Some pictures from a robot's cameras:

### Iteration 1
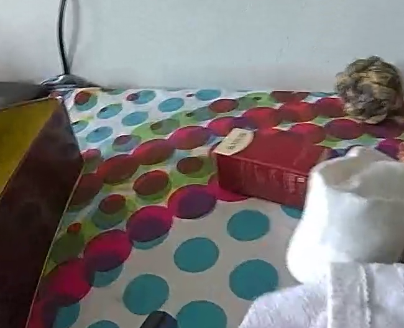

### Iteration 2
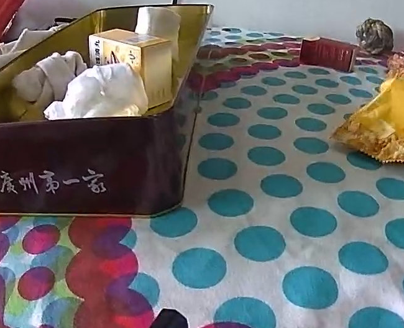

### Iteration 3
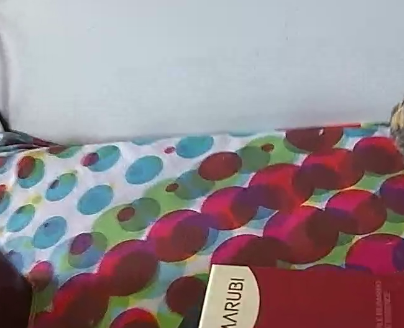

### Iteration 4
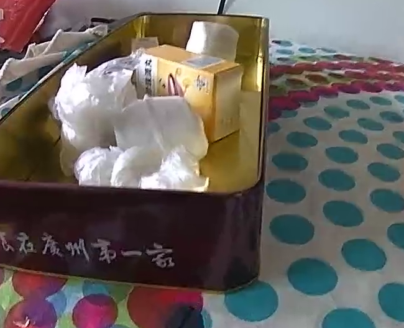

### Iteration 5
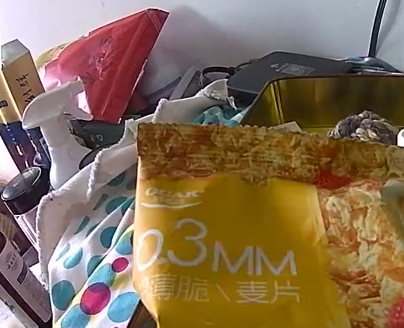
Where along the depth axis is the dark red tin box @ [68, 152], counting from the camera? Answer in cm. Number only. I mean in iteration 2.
18.0
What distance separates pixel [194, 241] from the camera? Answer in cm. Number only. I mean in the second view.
18.2
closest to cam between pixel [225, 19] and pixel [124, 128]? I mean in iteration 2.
pixel [124, 128]
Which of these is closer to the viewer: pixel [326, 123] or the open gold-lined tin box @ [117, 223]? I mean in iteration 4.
open gold-lined tin box @ [117, 223]
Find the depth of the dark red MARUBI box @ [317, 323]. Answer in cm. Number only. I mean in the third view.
9.0
